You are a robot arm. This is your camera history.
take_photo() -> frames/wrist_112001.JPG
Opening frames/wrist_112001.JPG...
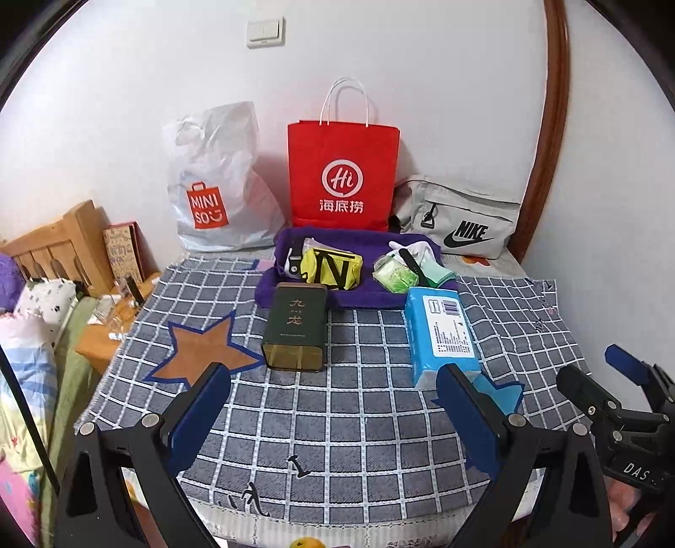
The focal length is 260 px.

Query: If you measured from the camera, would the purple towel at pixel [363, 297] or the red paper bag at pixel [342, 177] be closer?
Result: The purple towel
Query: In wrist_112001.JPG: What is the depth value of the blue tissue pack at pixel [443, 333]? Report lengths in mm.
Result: 339 millimetres
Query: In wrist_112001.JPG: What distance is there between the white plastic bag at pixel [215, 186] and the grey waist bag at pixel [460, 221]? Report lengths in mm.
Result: 535 millimetres
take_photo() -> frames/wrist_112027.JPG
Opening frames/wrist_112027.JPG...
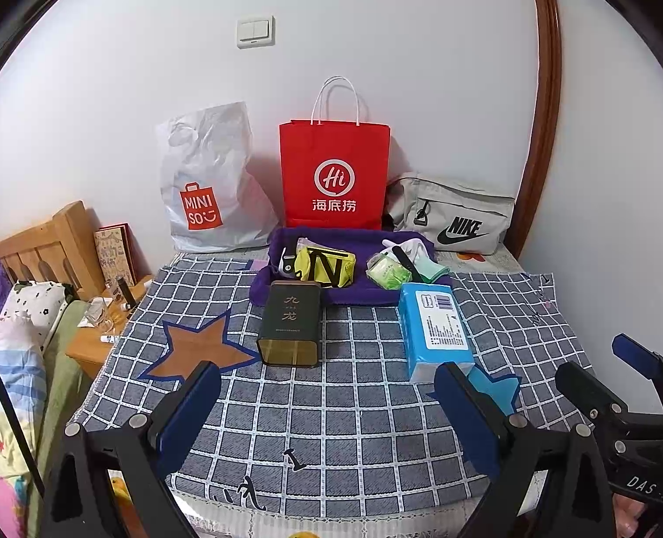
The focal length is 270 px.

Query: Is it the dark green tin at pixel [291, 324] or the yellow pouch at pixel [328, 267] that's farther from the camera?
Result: The yellow pouch
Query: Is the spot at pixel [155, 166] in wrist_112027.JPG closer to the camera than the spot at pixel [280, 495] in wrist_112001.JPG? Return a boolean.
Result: False
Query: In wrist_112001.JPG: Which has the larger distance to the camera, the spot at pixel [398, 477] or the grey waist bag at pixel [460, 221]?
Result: The grey waist bag at pixel [460, 221]
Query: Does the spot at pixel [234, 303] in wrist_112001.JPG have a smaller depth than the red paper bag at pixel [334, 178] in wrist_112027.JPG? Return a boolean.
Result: True
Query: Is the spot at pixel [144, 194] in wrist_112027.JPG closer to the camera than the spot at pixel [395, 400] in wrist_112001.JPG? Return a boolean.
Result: False
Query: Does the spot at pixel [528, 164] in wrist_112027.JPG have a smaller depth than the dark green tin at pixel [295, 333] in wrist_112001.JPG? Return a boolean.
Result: False
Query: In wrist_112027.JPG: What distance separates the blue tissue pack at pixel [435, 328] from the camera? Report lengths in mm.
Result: 352 millimetres
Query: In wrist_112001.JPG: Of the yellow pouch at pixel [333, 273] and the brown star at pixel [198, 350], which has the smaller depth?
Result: The brown star
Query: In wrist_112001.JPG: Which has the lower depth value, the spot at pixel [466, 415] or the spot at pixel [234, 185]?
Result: The spot at pixel [466, 415]
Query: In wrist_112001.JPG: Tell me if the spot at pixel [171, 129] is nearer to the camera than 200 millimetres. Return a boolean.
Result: False
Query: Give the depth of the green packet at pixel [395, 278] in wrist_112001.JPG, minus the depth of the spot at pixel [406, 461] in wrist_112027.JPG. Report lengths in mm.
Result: 214 millimetres
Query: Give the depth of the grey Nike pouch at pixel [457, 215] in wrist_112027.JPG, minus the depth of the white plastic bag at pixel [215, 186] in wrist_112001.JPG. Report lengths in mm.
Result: 159 millimetres
